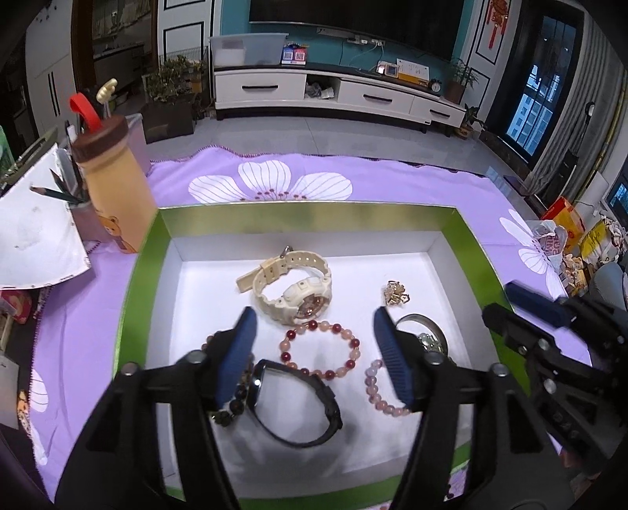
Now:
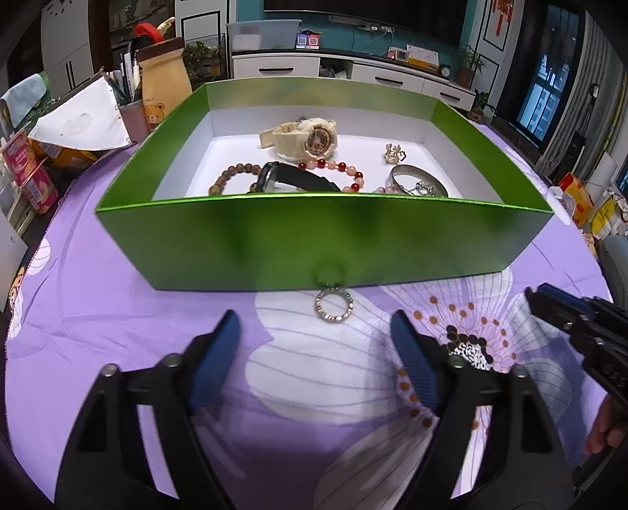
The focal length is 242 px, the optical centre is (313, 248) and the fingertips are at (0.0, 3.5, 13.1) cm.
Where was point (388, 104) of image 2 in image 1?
[391, 221]
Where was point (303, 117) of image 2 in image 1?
[289, 251]
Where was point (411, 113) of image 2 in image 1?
[416, 227]
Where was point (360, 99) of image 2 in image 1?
[359, 220]
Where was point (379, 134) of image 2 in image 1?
[379, 251]
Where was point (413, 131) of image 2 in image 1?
[418, 243]
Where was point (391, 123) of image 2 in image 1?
[393, 239]
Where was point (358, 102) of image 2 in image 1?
[356, 225]
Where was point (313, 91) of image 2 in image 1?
[300, 217]
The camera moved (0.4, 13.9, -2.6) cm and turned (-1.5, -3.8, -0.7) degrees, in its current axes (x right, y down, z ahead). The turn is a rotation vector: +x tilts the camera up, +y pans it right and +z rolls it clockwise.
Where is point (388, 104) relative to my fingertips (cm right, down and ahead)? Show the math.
In image 1: (391, 221)
Lens distortion: too large to triangulate
Depth ≈ 23.5 cm
Right of the camera ≈ 8.7 cm
Down from the camera ≈ -16.8 cm
Offset = (right, down, depth) − fingertips = (8.7, -16.8, 23.5) − (0.0, 3.5, 13.1) = (8.7, -20.3, 10.4) cm
Between the fingers? no
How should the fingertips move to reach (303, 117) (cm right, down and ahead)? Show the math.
In image 1: (289, 251)
Lens distortion: too large to triangulate
Depth ≈ 24.1 cm
Right of the camera ≈ -1.2 cm
Down from the camera ≈ -14.6 cm
Offset = (right, down, depth) − fingertips = (-1.2, -14.6, 24.1) − (0.0, 3.5, 13.1) = (-1.2, -18.1, 11.0) cm
Between the fingers? no
